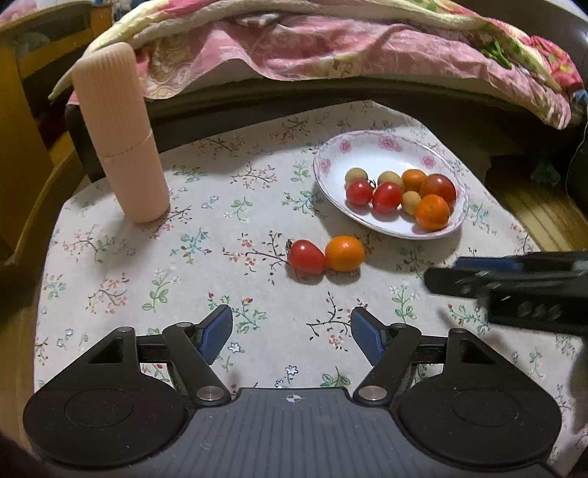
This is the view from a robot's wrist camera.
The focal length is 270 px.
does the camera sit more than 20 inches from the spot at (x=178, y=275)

no

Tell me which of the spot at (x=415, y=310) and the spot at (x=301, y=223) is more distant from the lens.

the spot at (x=301, y=223)

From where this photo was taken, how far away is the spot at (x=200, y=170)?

13.3 inches

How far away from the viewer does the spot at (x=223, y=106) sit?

13.2 inches

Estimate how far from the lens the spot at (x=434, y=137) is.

15.9 inches

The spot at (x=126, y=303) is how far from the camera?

8.6 inches

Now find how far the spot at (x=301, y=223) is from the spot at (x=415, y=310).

5.6 inches

